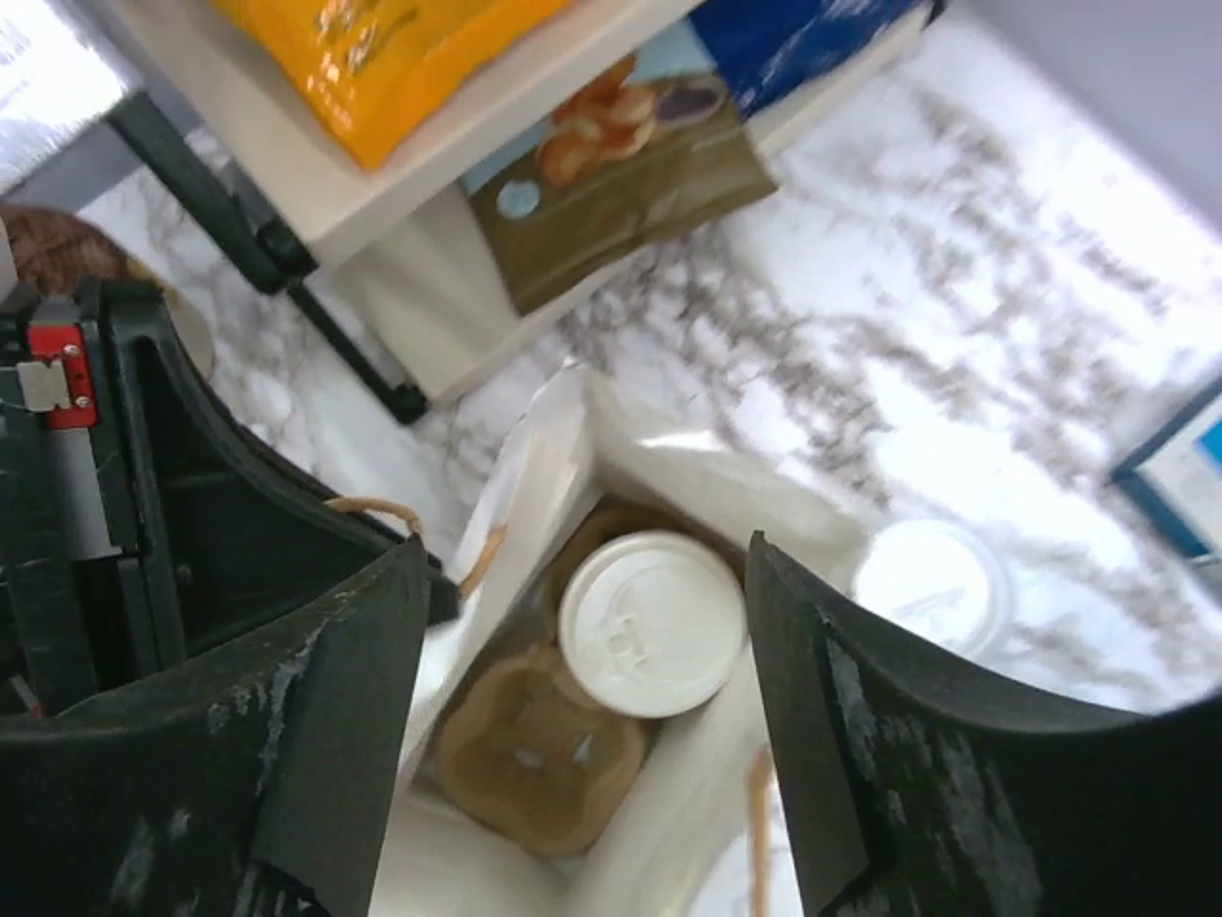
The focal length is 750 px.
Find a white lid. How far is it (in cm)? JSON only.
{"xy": [652, 606], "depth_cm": 35.8}
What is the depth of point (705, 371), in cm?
52.3
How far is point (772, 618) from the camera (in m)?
0.127
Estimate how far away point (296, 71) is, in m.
0.260
